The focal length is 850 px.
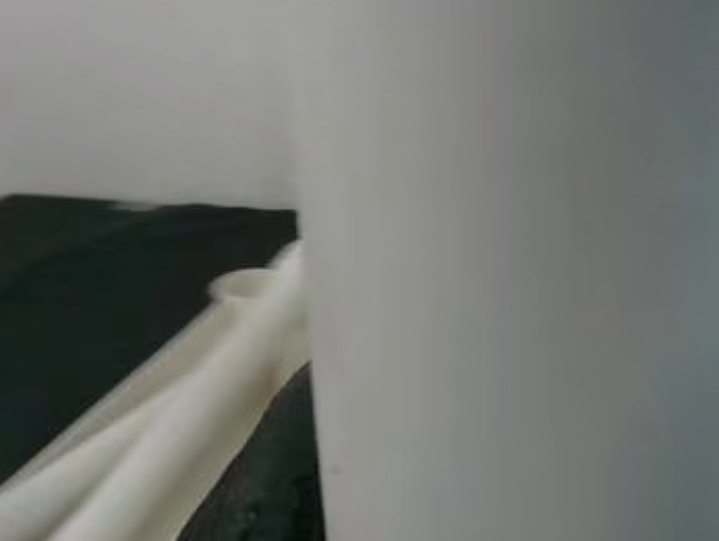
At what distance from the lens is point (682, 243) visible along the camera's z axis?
48 millimetres

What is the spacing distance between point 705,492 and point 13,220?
950 millimetres

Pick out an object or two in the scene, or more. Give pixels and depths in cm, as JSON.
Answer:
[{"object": "leg", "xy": [612, 297], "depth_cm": 4.9}]

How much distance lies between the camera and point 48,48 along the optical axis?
852mm

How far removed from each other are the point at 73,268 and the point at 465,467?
80.6 cm

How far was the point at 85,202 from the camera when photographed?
3.062ft

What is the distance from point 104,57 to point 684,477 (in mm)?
862

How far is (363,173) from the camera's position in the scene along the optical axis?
0.05m

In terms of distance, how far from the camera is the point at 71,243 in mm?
856

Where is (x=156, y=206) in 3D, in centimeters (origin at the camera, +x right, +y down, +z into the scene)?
(-21.0, -6.7, 90.4)

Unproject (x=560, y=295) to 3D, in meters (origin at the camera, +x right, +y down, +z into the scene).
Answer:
(0.012, 0.002, 0.050)

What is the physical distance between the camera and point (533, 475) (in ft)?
0.18

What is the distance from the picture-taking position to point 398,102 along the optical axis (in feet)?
0.16

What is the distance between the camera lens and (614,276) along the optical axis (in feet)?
0.16
